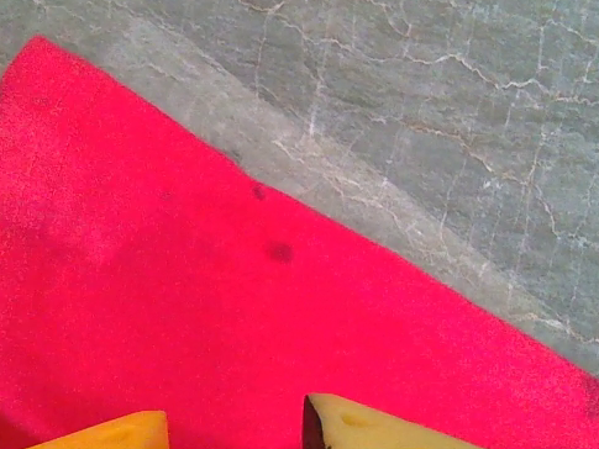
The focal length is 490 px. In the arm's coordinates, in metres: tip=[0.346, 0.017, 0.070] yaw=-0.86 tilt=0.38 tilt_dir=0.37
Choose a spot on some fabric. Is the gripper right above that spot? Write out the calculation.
Fabric: pixel (88, 270)
Going straight down, the gripper lands at: (216, 350)
Error right in the image ~ -0.034 m
Error up in the image ~ 0.024 m
Image right, in the arm's axes = (cos(yaw), sin(yaw)) = (cos(-0.86), sin(-0.86)) = (0.652, -0.758)
Image up, in the arm's axes = (-sin(yaw), cos(yaw)) = (0.758, 0.652)
Move = error right * image right + error up * image up = -0.034 * (0.652, -0.758) + 0.024 * (0.758, 0.652) = (-0.004, 0.041) m
New position = tip + move = (0.346, 0.017) + (-0.004, 0.041) = (0.342, 0.058) m
Distance to move = sqrt((-0.004)**2 + 0.041**2) = 0.041 m
Lined up (within 0.02 m)? 0.041 >= 0.02, so no
